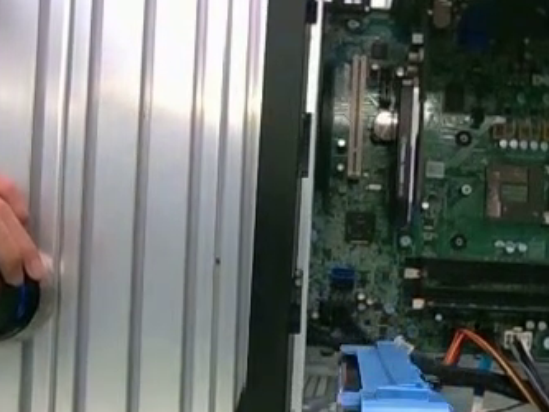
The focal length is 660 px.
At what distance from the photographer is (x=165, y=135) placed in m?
0.511

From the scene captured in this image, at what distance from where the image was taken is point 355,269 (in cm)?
46.2

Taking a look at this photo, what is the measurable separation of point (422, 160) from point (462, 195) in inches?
1.49

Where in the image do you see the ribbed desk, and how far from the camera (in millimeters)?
(139,276), 500 millimeters

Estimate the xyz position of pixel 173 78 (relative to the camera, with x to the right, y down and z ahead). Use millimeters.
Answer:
(-74, -95, 515)

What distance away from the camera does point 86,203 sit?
0.511 meters

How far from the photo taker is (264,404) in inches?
12.02

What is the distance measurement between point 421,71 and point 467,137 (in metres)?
0.082

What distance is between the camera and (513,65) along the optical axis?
0.468 metres

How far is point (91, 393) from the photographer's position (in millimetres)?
493

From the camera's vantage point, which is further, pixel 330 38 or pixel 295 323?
pixel 330 38

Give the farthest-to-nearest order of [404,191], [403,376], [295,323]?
1. [404,191]
2. [295,323]
3. [403,376]

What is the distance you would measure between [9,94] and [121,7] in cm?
10.7

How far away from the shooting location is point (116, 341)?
0.496 metres

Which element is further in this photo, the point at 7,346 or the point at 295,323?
the point at 7,346

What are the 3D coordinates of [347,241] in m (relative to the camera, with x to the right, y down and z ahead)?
(0.052, 0.026, 0.465)

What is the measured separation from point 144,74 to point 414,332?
0.914 ft

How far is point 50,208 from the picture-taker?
0.513m
